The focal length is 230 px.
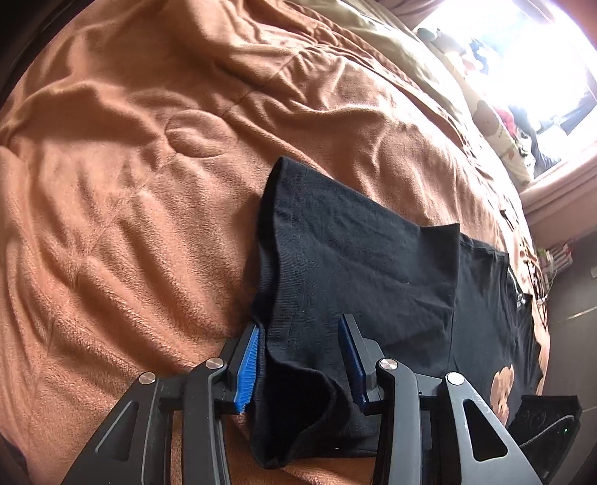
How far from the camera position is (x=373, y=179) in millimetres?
182

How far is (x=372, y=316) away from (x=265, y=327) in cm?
6.7

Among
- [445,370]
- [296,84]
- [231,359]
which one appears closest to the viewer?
[231,359]

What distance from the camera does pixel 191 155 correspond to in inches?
5.02

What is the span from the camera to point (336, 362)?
11.6cm

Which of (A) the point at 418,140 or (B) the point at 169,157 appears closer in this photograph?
(B) the point at 169,157

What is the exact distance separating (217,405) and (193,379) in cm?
1.2

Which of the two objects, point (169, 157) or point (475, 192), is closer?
point (169, 157)

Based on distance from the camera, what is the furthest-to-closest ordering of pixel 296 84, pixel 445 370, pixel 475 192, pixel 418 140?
pixel 475 192, pixel 418 140, pixel 296 84, pixel 445 370

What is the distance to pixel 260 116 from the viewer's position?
15.8 cm

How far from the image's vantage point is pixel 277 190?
0.137 m

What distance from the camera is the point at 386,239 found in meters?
0.161

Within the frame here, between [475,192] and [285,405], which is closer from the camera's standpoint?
[285,405]

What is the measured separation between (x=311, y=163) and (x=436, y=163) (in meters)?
0.169

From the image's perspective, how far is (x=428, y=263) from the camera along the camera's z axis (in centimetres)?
17.5

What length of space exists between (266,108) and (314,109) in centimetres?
4.1

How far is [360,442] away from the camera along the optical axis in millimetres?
92

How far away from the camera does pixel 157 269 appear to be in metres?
0.092

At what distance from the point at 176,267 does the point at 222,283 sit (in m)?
0.023

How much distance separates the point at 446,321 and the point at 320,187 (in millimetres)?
151

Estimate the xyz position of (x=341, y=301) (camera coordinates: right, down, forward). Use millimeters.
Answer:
(25, 34, 129)

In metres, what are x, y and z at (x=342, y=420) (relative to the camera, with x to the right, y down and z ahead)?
(0.024, 0.095, 0.096)

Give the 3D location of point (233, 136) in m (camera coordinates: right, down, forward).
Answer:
(-0.045, -0.075, 0.146)
